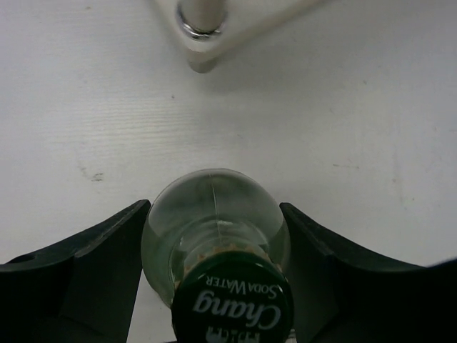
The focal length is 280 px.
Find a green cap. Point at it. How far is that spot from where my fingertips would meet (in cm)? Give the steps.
Where the fingertips would meet: at (215, 208), depth ≈ 14.9 cm
Green cap: at (233, 298), depth ≈ 6.6 cm
Ahead = object depth - fingertip depth = 6.6 - 14.9 = -8.3 cm
Right of the fingertips ≈ 0.8 cm
Down from the fingertips ≈ 1.2 cm
Total distance = √(ahead² + right² + down²) = √((-8.3)² + 0.8² + 1.2²) = 8.4 cm
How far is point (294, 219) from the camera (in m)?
0.116
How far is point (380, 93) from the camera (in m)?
0.237
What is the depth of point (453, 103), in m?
0.246
